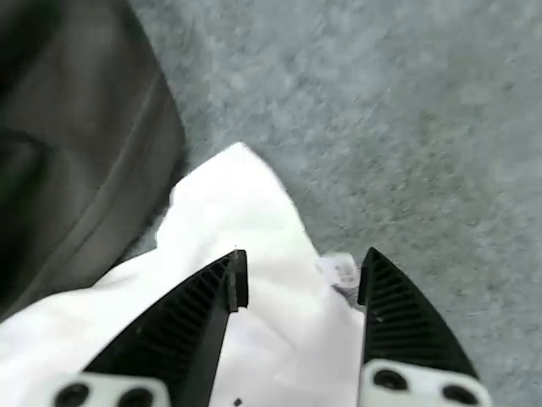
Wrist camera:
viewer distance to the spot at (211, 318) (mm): 100
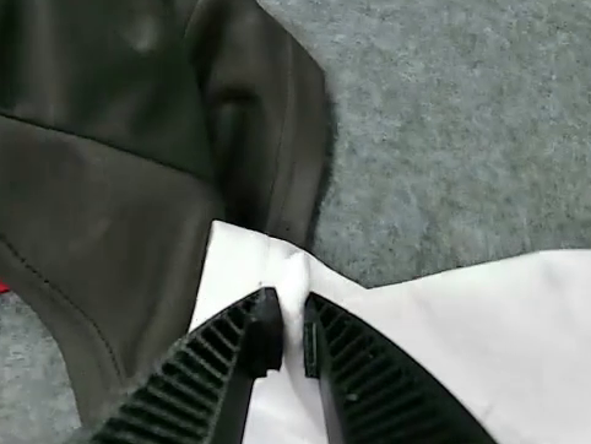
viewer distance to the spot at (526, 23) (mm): 249
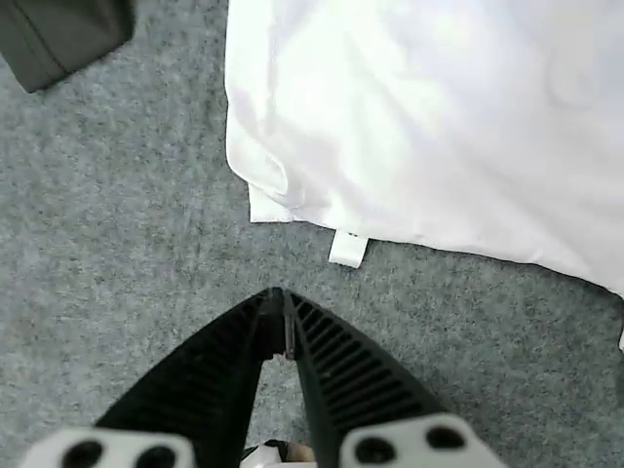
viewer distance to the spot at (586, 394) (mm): 226
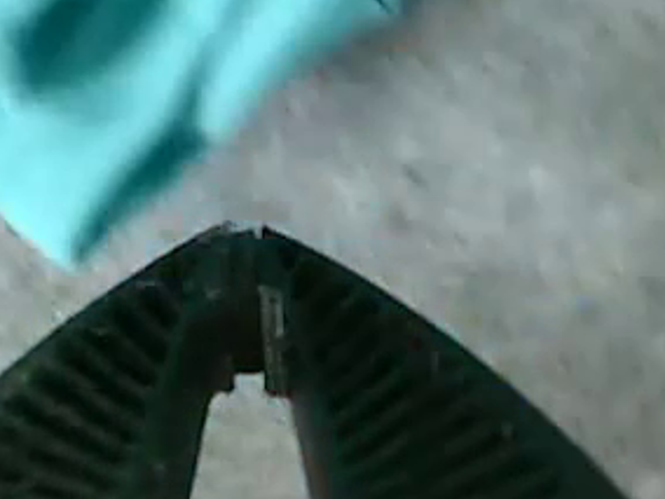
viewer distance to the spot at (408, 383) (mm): 106
